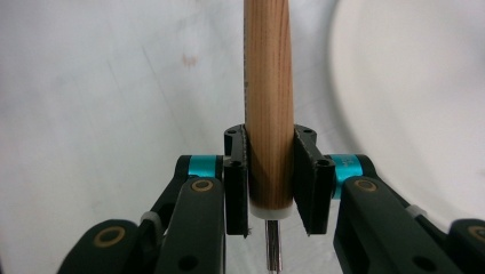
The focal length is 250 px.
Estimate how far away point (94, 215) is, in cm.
14.4
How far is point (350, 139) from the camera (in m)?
0.139
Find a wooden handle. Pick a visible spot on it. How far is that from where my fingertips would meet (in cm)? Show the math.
Where the fingertips would meet: at (262, 150), depth ≈ 11.2 cm
Wooden handle: at (270, 125), depth ≈ 8.9 cm
Ahead = object depth - fingertip depth = 8.9 - 11.2 = -2.3 cm
Right of the fingertips ≈ 0.1 cm
Down from the fingertips ≈ -1.1 cm
Distance = √(ahead² + right² + down²) = √((-2.3)² + 0.1² + (-1.1)²) = 2.6 cm
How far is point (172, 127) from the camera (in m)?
0.152
